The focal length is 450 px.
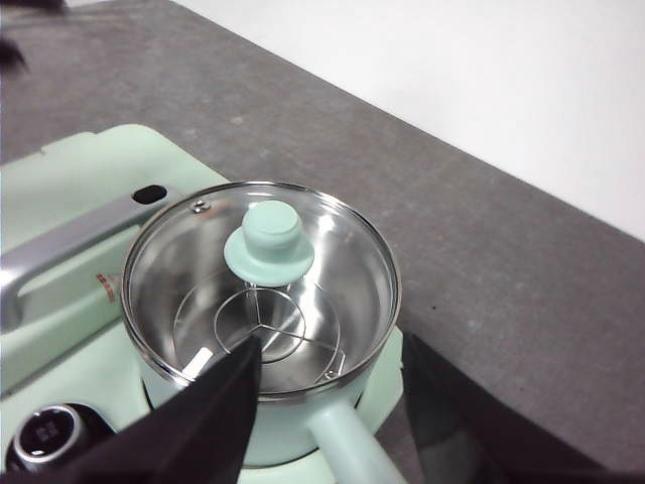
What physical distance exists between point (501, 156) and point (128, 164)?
491 millimetres

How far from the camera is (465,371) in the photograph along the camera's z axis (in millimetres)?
404

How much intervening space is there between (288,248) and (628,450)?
1.128 ft

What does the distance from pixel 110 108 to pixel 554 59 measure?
0.562 meters

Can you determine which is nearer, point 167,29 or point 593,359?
point 593,359

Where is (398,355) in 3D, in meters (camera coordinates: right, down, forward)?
(0.051, 0.087, 0.343)

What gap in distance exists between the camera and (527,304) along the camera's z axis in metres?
0.473

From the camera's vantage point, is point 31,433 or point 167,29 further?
point 167,29

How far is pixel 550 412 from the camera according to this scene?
15.25 inches

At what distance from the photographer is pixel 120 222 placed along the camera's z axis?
29.7 cm

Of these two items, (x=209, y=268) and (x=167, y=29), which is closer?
(x=209, y=268)

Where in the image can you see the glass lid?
[261, 281]

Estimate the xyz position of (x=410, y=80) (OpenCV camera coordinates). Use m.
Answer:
(0.118, -0.237, 0.674)

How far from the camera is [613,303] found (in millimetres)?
492

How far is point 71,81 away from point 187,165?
0.353m

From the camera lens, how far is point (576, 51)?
1.730 ft

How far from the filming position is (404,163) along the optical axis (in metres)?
0.623

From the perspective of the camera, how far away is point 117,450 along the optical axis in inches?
2.80
